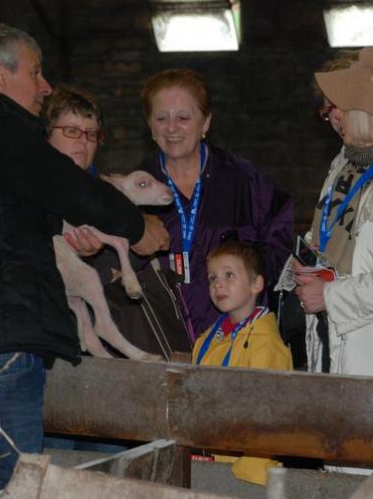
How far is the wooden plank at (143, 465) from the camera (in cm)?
296.8
